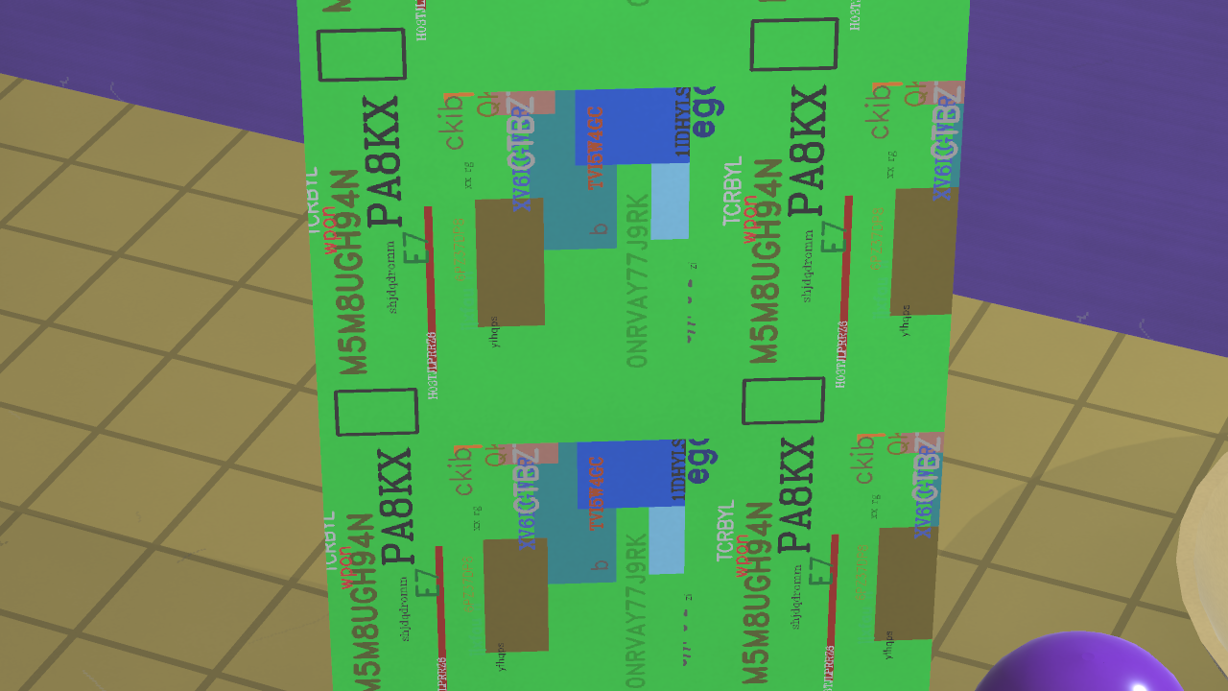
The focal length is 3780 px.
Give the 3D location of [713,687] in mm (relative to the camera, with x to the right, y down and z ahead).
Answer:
(15, 53, 582)

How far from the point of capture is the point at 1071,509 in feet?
2.340

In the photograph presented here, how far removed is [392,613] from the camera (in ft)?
1.872

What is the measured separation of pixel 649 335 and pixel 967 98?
615 millimetres

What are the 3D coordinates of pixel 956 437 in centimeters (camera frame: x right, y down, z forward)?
(6.6, 1.8, 73.3)

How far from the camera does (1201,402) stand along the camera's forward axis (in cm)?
74.3

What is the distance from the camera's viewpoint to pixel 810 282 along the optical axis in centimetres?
54.1

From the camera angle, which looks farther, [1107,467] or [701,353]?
[1107,467]

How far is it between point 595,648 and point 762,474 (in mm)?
40

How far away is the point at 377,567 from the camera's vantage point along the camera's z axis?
1.856 feet

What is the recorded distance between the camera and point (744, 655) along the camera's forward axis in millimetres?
579

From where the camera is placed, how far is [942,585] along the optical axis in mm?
693

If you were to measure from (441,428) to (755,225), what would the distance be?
2.22 inches

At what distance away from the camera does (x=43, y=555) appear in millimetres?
701

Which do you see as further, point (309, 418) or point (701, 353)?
point (309, 418)

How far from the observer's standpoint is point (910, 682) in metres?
0.583

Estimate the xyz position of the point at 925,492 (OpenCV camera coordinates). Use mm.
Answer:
(46, 22, 563)

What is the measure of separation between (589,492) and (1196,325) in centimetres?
62.3

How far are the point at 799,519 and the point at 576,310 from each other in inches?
2.00

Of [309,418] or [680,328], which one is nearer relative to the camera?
[680,328]

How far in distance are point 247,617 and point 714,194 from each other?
0.187 metres
